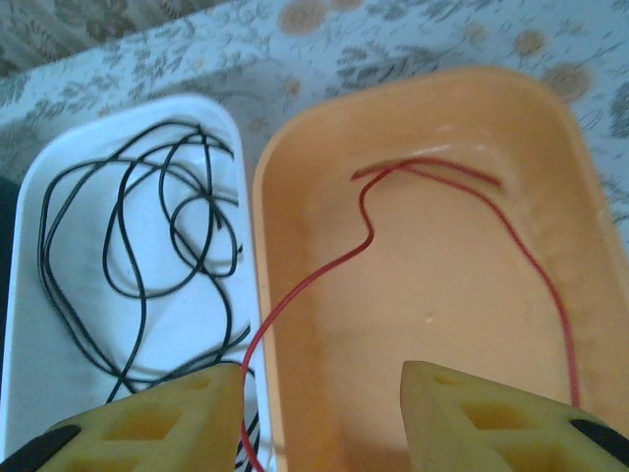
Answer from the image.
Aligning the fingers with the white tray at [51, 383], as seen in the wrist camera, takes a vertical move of 4.7 in down.
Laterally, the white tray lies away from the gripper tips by 6.8 in left.
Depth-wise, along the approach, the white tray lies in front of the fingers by 4.5 in.
